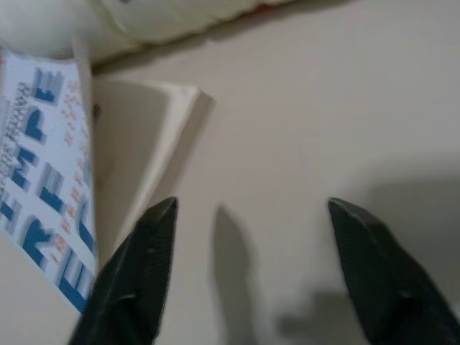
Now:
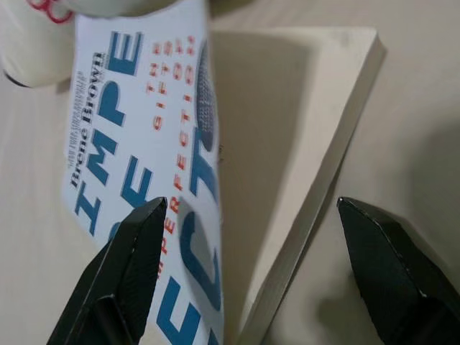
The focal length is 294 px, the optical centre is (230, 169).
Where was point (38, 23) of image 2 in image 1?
out of view
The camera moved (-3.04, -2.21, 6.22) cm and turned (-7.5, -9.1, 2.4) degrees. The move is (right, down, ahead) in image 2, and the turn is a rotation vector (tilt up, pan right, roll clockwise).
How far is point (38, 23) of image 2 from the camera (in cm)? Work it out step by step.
In image 1: out of view, so can't triangulate
Depth by eye ≈ 20.3 cm
